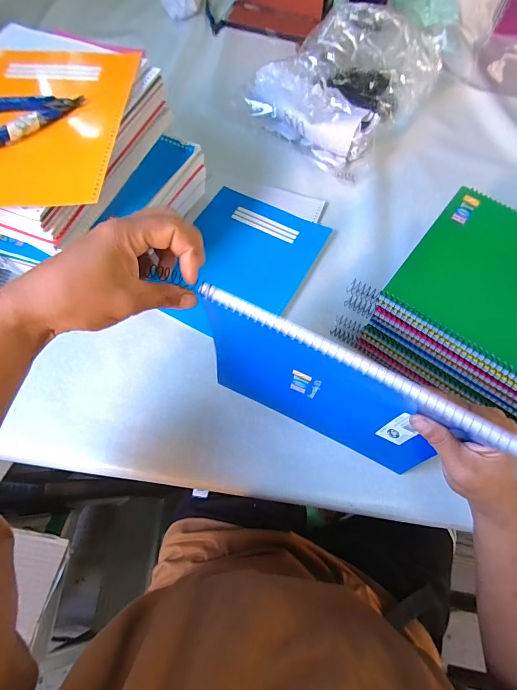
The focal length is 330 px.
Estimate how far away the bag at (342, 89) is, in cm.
56.5
